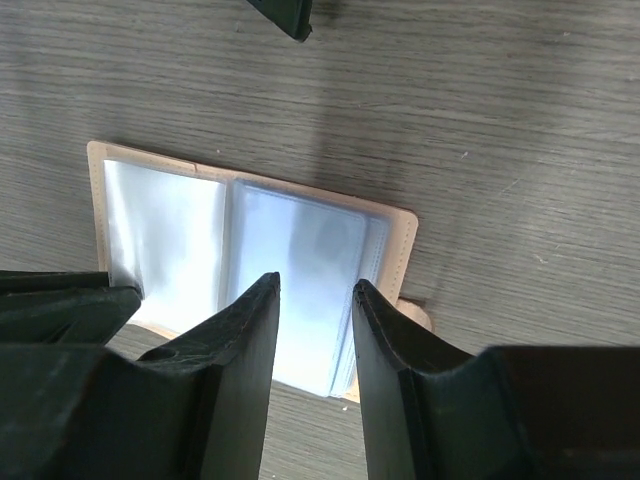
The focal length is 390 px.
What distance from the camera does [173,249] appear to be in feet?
0.625

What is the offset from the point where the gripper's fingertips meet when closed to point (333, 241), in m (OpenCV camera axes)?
(0.008, -0.017, 0.019)

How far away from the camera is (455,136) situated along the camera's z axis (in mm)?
149

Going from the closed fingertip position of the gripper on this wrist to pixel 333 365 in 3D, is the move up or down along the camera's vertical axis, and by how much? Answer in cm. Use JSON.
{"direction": "down", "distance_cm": 4.2}

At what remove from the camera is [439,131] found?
0.492 ft

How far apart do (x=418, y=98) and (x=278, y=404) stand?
17.3 cm

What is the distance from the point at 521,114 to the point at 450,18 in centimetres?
4.3

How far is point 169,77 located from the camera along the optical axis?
0.172 m

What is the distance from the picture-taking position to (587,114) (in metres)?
0.135

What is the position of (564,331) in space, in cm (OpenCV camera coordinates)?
(10.2, 3.8, 16.2)

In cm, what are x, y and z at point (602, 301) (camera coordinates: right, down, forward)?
(11.2, 2.5, 15.4)

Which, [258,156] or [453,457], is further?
[258,156]

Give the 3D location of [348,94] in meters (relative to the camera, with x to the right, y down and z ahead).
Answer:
(0.011, -0.057, 0.155)

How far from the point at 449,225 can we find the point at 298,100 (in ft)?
0.264

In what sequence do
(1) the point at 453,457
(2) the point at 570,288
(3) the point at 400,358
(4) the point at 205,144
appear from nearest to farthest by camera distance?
1. (1) the point at 453,457
2. (3) the point at 400,358
3. (2) the point at 570,288
4. (4) the point at 205,144

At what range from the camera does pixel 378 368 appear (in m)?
0.082

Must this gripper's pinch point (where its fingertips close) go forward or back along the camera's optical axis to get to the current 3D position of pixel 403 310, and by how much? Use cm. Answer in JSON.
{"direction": "forward", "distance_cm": 2.8}

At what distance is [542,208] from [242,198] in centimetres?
12.2

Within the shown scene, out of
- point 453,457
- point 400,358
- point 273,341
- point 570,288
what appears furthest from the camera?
point 570,288

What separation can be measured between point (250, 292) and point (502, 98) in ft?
0.369

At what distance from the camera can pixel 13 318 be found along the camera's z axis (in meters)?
0.145

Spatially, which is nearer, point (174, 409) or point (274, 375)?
point (174, 409)

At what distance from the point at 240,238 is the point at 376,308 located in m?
0.090

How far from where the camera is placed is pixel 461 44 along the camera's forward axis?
0.139 meters

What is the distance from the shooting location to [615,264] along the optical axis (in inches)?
5.85

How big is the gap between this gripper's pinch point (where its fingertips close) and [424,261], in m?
0.052

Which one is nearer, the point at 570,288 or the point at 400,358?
the point at 400,358
